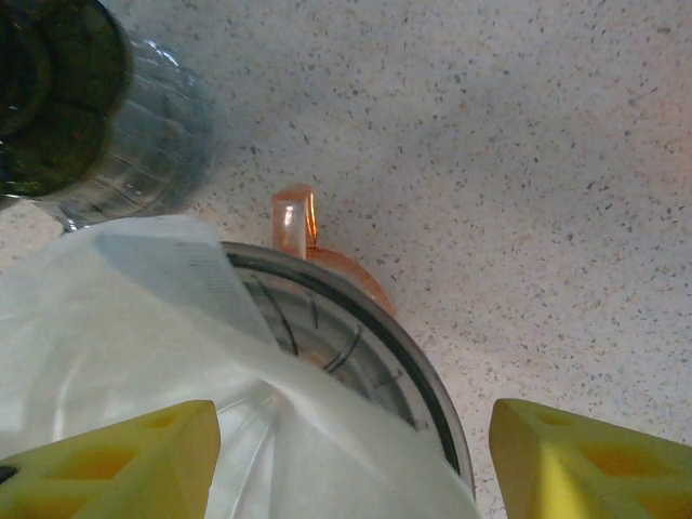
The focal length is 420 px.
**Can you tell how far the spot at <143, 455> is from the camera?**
Roughly 6.7 cm.

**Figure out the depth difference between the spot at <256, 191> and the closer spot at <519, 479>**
Roughly 16.6 cm.

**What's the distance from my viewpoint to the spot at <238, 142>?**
Roughly 24.4 cm.

